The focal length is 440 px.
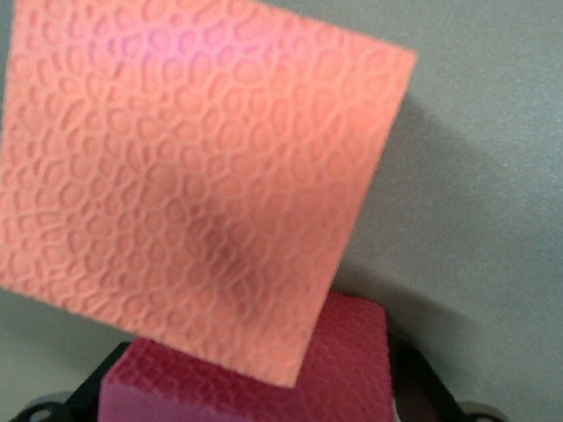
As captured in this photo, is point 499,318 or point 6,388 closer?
point 499,318

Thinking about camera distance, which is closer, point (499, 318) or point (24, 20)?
point (24, 20)

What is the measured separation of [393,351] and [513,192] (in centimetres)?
6.2

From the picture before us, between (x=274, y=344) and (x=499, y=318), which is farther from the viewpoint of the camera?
(x=499, y=318)

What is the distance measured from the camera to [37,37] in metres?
0.07

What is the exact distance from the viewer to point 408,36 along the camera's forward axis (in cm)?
11.4

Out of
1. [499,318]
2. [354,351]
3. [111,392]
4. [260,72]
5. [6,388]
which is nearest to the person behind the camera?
[260,72]

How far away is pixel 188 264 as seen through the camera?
73 millimetres

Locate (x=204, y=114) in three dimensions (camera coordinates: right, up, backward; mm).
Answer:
(-11, 14, -65)

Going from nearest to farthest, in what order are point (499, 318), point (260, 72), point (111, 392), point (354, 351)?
point (260, 72) < point (111, 392) < point (354, 351) < point (499, 318)

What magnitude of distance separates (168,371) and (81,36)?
0.06 metres

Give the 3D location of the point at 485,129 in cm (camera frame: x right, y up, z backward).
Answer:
(5.6, 2.3, -11.7)

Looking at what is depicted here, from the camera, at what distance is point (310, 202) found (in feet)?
0.22

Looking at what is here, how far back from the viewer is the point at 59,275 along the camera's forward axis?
7.8 centimetres

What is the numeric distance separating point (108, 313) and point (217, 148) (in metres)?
0.04

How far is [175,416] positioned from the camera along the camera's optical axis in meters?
0.09

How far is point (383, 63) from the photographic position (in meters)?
0.06

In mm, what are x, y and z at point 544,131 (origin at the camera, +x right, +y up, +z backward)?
(72, 22, -115)

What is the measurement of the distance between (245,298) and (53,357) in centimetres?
12.5

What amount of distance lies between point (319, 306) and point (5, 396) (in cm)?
16.0

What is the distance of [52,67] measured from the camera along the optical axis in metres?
0.07

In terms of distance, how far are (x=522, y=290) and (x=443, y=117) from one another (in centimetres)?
5.8

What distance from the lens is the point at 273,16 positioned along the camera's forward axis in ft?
0.20
